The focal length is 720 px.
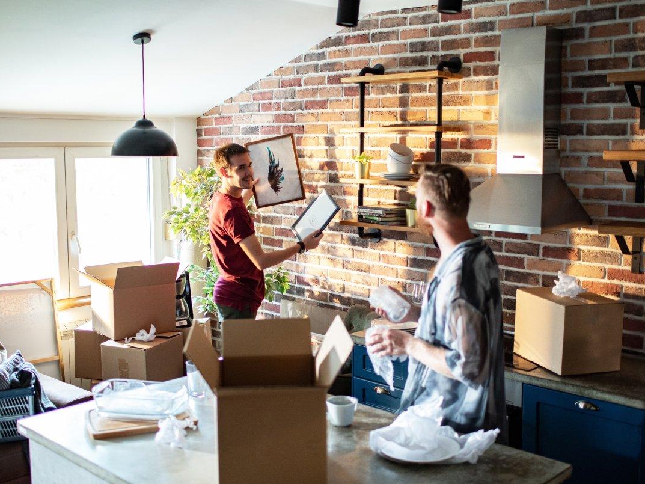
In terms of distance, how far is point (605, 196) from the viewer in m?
3.28

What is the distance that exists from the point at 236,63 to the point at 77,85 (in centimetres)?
96

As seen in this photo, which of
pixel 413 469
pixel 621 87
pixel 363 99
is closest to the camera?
pixel 413 469

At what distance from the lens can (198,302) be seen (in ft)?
16.4

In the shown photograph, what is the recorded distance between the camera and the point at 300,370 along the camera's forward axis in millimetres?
1888

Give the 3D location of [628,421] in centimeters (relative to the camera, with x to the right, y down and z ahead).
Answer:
(116, 68, 273)

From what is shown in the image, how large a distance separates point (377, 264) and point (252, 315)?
0.81 meters

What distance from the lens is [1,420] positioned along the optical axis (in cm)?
347

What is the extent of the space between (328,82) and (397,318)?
243 centimetres

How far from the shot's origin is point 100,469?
193cm

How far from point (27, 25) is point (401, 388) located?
2.44 m

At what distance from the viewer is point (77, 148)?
15.8ft

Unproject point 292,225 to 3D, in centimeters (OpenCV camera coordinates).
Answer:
(-18, -10, 435)

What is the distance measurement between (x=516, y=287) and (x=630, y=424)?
1.02 meters

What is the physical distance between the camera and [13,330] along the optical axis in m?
4.39

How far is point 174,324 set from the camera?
14.5 feet

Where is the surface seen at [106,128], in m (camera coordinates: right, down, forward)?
(-1.47, -0.77, 4.91)

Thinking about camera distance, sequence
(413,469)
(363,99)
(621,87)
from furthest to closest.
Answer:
1. (363,99)
2. (621,87)
3. (413,469)

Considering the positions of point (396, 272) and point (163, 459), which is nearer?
point (163, 459)

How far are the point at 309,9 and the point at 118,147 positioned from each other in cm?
132

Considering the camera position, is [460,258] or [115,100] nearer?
[460,258]

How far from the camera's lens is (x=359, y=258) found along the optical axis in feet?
14.2

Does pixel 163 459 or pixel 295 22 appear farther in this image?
pixel 295 22
